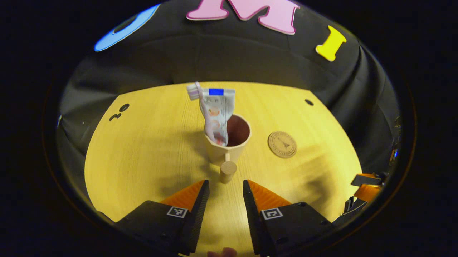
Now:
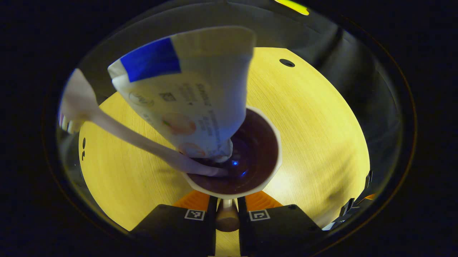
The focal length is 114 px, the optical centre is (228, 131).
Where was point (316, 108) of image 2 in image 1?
[323, 130]
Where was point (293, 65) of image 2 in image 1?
[313, 104]
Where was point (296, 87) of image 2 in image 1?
[313, 118]
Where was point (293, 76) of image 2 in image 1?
[312, 112]
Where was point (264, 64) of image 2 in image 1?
[295, 101]
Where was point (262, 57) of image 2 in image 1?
[294, 96]
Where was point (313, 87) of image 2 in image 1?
[323, 120]
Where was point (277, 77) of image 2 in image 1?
[303, 110]
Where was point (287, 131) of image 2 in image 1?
[308, 137]
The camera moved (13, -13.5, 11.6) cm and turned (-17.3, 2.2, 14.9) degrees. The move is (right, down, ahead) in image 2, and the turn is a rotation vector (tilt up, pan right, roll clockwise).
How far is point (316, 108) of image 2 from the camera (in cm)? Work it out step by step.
Same point in image 1: (323, 130)
Lens distortion: too large to triangulate
Estimated depth ≈ 20.5 cm
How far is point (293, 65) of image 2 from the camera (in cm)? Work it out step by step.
Same point in image 1: (313, 104)
Lens distortion: too large to triangulate
Estimated depth ≈ 26.0 cm
